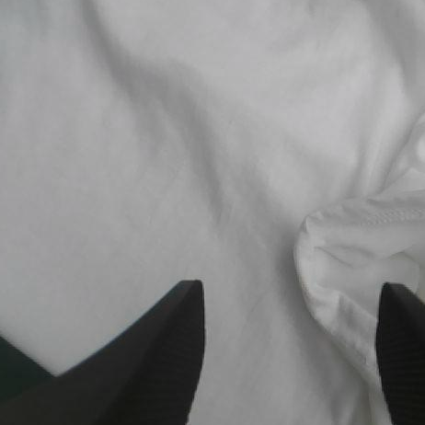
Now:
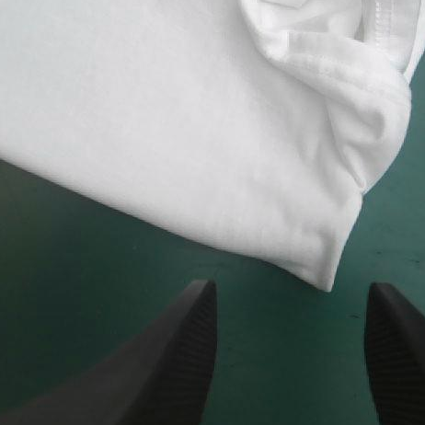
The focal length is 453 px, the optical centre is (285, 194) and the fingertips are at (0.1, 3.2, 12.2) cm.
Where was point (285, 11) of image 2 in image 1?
[340, 266]
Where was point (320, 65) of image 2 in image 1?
[368, 356]
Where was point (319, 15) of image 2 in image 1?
[373, 284]
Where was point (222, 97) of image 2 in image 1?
[263, 336]
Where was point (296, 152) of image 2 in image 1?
[329, 416]
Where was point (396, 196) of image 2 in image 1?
out of view
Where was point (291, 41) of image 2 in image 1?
[341, 308]
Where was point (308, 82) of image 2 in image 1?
[354, 365]
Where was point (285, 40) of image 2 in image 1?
[335, 304]
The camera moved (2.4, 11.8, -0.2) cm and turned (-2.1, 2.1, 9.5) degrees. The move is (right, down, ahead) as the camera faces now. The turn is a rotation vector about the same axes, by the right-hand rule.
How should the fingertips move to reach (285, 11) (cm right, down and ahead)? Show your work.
Same point in image 1: (340, 266)
Lens distortion: small
Without the rotation = (340, 266) rotated by (2.1, -2.1, -9.5) degrees = (333, 240)
Disparity in y = 240 - 11 = 229 px
Pixels from centre = 240 - 194 = 46 px
Depth = (focal length · move down - pixels from centre · move ahead) / disparity = (453 · 11.8 - 46 · (-0.2)) / 229 = (5345.4 - (-9.2)) / 229 = 5354.6 / 229 = 23.4 cm
Right of the camera = (x - centre x) · depth / focal length = (285 - 285) · 23.4 / 453 = 0.0 cm
Down from the camera = (y - centre y) · depth / focal length = (11 - 194) · 23.4 / 453 = -9.5 cm
From the fingertips = (right, down, depth) - fingertips = (0.0, -9.5, 23.4) - (0.1, 3.2, 12.2) = (-0.1, -12.7, 11.2) cm
Between the fingers? no
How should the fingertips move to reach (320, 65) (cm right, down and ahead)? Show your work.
Same point in image 1: (368, 356)
Lens distortion: small
Without the rotation = (368, 356) rotated by (2.1, -2.1, -9.5) degrees = (374, 322)
Disparity in y = 322 - 65 = 257 px
Pixels from centre = 322 - 194 = 128 px
Depth = (focal length · move down - pixels from centre · move ahead) / disparity = (453 · 11.8 - 128 · (-0.2)) / 257 = (5345.4 - (-25.6)) / 257 = 5371 / 257 = 20.9 cm
Right of the camera = (x - centre x) · depth / focal length = (320 - 285) · 20.9 / 453 = 1.6 cm
Down from the camera = (y - centre y) · depth / focal length = (65 - 194) · 20.9 / 453 = -6.0 cm
From the fingertips = (right, down, depth) - fingertips = (1.6, -6.0, 20.9) - (0.1, 3.2, 12.2) = (1.5, -9.2, 8.7) cm
Between the fingers? no
